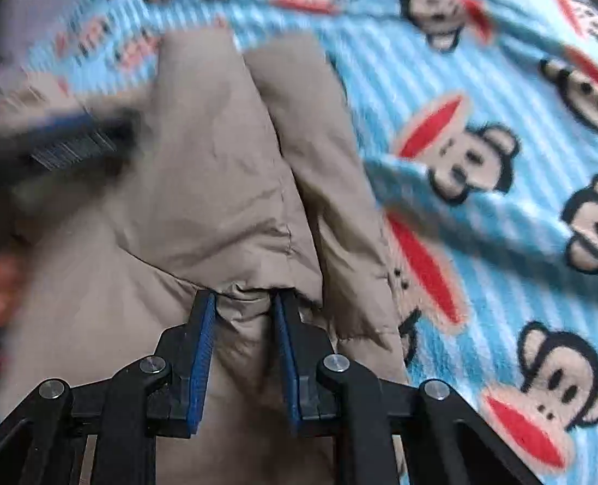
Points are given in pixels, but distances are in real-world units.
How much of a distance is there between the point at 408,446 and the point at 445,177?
13.6 cm

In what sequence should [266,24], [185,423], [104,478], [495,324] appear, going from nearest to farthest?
[104,478] → [185,423] → [495,324] → [266,24]

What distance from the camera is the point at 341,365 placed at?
0.08 metres

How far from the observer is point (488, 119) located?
0.542ft

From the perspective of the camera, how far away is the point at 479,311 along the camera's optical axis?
5.69 inches

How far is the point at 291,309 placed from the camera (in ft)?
0.34

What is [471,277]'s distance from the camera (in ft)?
0.49

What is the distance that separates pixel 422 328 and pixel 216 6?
0.31 meters

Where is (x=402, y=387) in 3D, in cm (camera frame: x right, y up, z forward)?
(2.8, -3.7, 7.9)

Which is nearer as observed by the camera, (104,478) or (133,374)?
(104,478)

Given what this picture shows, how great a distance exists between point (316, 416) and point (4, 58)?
3.062ft

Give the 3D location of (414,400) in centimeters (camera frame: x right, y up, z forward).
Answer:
(3.0, -4.0, 7.5)

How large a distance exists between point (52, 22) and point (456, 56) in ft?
2.23

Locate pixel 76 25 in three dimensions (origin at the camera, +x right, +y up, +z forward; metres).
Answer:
(-0.309, 0.311, 0.328)

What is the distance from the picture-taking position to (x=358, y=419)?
6.3 centimetres

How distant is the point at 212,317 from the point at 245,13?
10.05 inches

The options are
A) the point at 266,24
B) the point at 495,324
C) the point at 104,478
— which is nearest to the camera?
the point at 104,478

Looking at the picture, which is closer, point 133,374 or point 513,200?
point 133,374

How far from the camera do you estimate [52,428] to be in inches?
1.95

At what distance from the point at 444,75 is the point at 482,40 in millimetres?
41

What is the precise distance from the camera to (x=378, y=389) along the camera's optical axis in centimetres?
7.2

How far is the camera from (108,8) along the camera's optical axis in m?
0.31

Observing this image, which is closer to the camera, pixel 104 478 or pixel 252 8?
pixel 104 478
